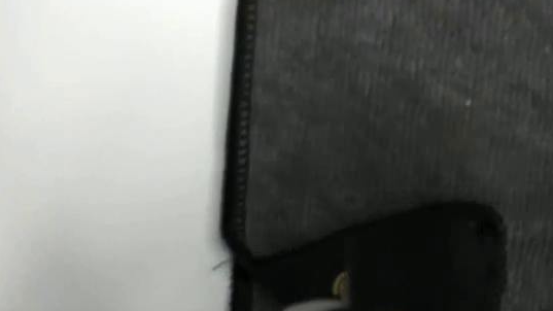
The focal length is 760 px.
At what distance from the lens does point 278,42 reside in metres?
0.224

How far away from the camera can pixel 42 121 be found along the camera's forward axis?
0.233 m

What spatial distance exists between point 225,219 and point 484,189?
0.255 ft

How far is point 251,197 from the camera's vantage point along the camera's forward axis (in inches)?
8.95

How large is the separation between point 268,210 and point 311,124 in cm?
2.9

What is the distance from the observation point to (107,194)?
0.233 meters

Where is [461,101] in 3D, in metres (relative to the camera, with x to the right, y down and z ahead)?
(0.055, -0.016, 0.219)

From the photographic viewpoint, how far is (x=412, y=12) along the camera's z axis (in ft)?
0.720

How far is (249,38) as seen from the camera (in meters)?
0.224

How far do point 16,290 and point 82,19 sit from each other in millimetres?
85

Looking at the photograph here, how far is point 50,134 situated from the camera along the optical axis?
0.233 metres

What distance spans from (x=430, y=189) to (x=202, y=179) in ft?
0.225

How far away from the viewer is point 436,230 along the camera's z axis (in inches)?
8.33

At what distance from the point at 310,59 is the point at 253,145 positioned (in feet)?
0.100

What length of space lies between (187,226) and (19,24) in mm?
77

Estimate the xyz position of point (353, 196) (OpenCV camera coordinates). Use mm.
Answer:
(23, 12, 224)

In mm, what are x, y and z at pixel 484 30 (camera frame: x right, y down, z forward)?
(61, -36, 218)

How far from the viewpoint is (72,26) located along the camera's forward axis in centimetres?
23.0
